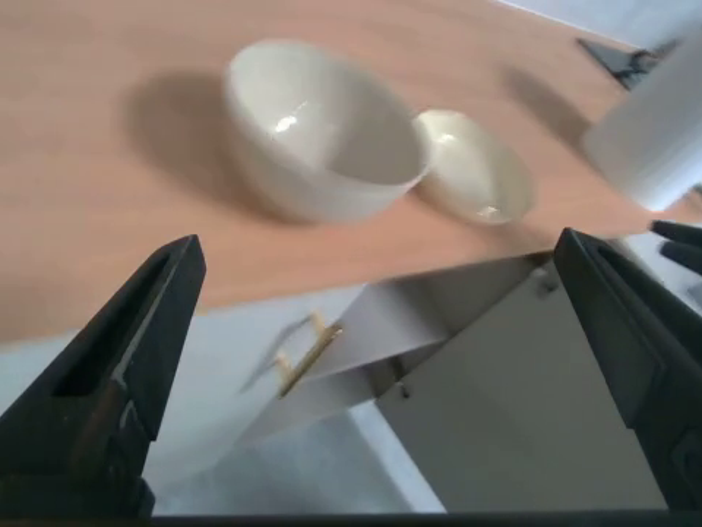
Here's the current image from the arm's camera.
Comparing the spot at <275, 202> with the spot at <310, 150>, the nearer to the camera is the spot at <275, 202>.
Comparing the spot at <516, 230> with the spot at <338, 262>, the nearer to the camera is the spot at <338, 262>.
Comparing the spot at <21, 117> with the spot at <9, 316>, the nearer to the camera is the spot at <9, 316>.
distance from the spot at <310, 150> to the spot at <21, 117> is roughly 17.8 centimetres
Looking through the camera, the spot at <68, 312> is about 19.6 centimetres away.
